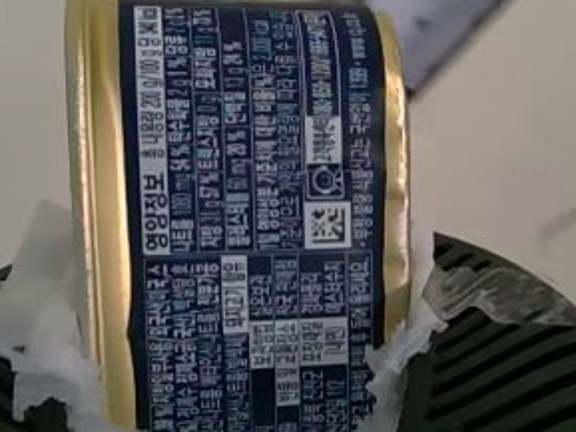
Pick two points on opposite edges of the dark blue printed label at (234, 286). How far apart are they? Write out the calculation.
Real size ≈ 3.4 cm
Edges: (132, 286), (381, 286)
Size in pixels = 381 − 132 = 249 px
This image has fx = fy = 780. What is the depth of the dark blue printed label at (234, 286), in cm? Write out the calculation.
Distance = focal length × real size / size in pixels = 780 × 3.4 / 249 = 10.7 cm
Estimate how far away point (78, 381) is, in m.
0.10
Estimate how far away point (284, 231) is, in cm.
10.7
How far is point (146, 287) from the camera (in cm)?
10.5
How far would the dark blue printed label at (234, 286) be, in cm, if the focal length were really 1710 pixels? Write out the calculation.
Distance = focal length × real size / size in pixels = 1710 × 3.4 / 249 = 23.3 cm
